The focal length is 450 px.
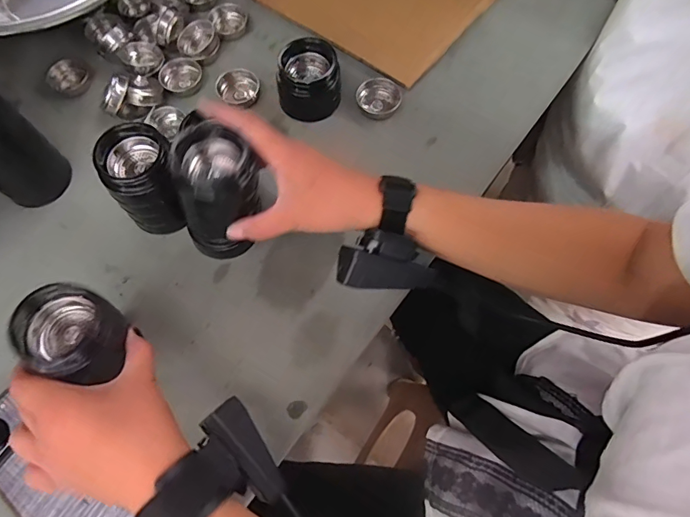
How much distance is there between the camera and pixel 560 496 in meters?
0.33

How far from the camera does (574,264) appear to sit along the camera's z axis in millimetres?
348

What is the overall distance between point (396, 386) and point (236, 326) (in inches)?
25.55

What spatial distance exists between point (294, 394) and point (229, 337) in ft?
0.24

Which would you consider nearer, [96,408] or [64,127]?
[96,408]

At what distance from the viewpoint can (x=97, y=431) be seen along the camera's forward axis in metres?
0.26

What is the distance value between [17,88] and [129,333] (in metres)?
0.35

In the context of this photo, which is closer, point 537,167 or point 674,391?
point 674,391

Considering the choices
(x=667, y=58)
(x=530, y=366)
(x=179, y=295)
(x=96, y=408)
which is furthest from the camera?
(x=667, y=58)

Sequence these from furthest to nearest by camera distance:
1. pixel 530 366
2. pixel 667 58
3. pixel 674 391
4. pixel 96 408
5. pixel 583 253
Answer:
pixel 667 58 > pixel 530 366 > pixel 583 253 > pixel 96 408 > pixel 674 391

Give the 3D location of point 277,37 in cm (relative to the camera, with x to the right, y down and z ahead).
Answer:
(-7.8, -25.0, 50.2)

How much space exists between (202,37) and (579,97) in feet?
1.41

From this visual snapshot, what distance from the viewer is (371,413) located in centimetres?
99.4

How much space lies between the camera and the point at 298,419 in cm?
35.5

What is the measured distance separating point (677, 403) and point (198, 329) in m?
0.32

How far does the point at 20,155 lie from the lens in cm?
36.6

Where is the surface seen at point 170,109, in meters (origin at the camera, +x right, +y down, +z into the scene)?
(-0.179, -0.152, 0.443)

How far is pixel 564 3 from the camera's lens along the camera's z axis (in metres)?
0.52

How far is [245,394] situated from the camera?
35.6 cm

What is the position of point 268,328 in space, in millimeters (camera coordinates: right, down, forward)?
(-67, 61, 382)

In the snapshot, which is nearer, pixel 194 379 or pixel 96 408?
pixel 96 408

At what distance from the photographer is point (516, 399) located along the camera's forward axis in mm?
385

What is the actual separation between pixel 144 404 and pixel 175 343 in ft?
0.32
